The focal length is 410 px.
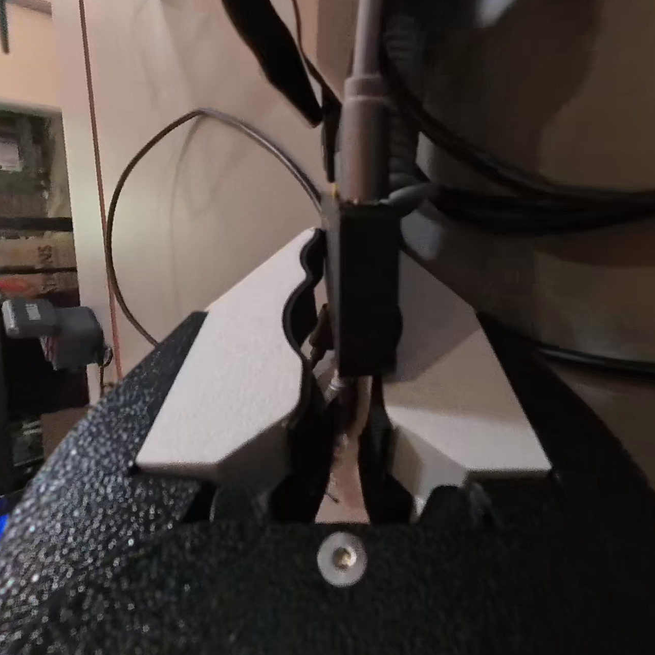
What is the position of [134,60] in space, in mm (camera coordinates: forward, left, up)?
(337, 170, 238)

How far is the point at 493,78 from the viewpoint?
115 mm

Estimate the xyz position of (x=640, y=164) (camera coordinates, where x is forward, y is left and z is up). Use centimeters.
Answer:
(9.3, -7.6, 4.1)

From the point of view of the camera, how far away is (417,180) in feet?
0.376

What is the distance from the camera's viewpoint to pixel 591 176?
3.99 inches

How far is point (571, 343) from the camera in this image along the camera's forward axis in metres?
0.114

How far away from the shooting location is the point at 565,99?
0.102m

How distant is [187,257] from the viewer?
29.9 centimetres

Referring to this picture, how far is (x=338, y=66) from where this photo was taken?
9.7 centimetres

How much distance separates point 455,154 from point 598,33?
0.146 ft

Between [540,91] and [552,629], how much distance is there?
0.119 metres

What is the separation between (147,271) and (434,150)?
0.307 meters

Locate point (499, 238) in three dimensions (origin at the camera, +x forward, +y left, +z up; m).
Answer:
(0.123, -0.053, 0.029)

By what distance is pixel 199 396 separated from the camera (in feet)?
0.254

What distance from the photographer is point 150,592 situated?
52 mm
